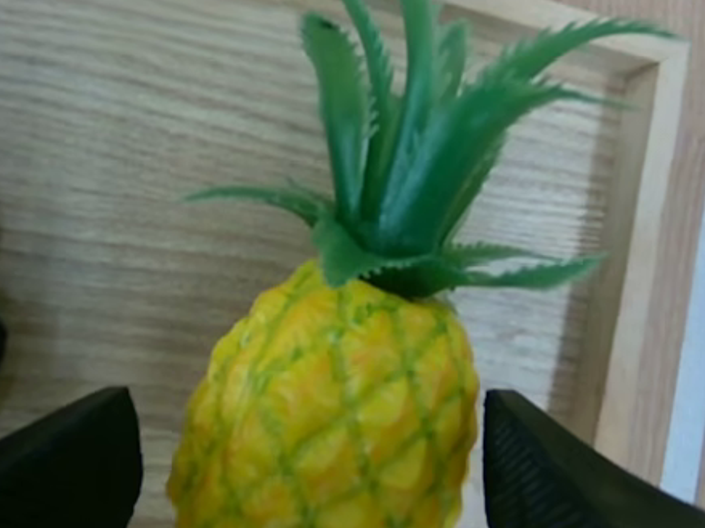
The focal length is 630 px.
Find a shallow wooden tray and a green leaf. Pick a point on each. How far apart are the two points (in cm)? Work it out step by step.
Shallow wooden tray: at (90, 23), depth ≈ 14.9 cm
Green leaf: at (330, 47), depth ≈ 10.8 cm
Difference in the image plane ≈ 6.4 cm
Depth difference = 14.9 − 10.8 = 4.1 cm
Straight-line distance = √(difference in the image plane² + depth difference²) = √(6.4² + 4.1²) = 7.6 cm
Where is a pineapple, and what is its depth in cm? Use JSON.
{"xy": [318, 475], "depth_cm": 10.2}
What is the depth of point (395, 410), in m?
0.105
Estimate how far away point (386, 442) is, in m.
0.103
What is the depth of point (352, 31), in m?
0.158
